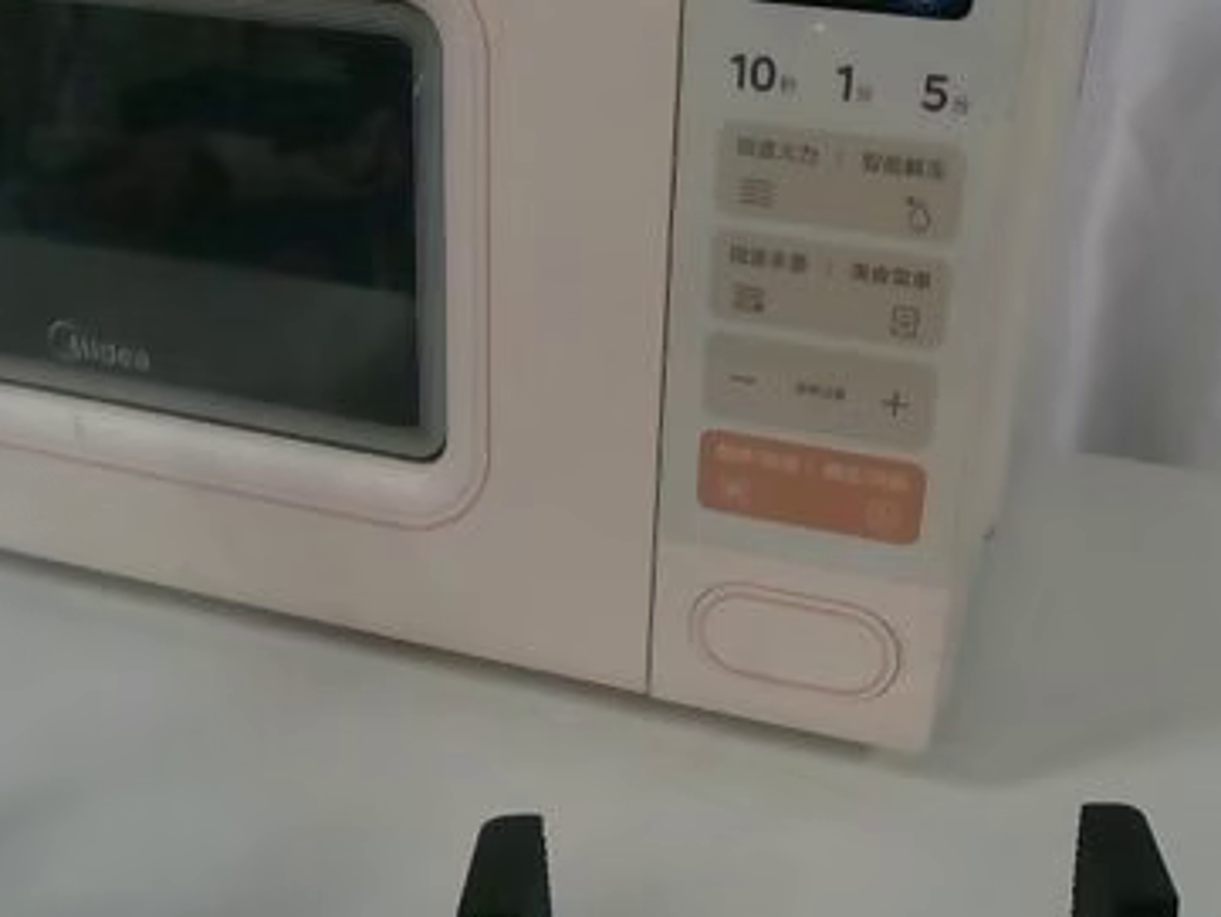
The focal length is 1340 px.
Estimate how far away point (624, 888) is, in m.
0.329
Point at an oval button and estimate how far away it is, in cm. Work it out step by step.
Position in the image: (799, 634)
Endpoints: (691, 620), (897, 661)
Size in pixels = sqrt((897 - 691)^2 + (661 - 620)^2) = 210 px
True size ≈ 5.6 cm
Distance = focal length * true size / size in pixels = 1340 * 5.6 / 210 = 35.7 cm
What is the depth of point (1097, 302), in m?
0.647
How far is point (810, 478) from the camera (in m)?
0.339
